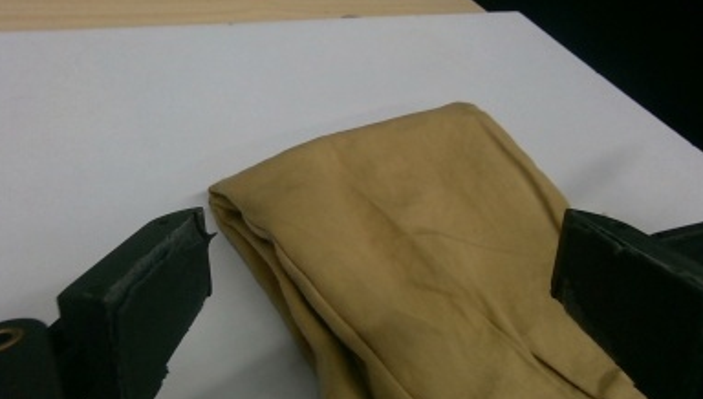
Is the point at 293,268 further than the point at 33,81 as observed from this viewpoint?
No

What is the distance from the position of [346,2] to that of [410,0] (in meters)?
0.10

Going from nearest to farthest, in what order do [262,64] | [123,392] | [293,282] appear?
[123,392]
[293,282]
[262,64]

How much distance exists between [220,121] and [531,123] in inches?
9.81

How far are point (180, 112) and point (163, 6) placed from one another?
5.67 inches

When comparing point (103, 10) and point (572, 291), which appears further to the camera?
point (103, 10)

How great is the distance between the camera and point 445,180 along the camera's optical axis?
8.41 inches

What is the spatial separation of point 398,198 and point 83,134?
0.489ft

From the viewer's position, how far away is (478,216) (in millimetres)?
207

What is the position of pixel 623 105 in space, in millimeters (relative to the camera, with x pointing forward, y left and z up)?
(423, -289, 100)

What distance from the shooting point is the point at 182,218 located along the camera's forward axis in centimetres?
8.5

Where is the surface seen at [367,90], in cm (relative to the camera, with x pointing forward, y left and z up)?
(27.9, -1.1, 7.6)

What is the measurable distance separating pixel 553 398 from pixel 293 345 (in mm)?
97

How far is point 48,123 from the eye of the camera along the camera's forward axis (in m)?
0.18

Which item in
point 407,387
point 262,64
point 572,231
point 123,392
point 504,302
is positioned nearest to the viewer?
point 123,392

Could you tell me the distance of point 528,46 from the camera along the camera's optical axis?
43.9 cm

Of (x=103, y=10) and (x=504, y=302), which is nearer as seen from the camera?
(x=504, y=302)

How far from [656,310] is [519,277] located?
0.13 m

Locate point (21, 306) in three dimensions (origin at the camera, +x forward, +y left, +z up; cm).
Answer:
(13.0, 11.0, -3.6)

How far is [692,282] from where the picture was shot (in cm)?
6.2

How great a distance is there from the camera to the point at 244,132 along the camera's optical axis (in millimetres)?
214

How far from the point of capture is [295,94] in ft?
0.82

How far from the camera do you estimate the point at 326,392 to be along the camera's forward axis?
12.7 cm
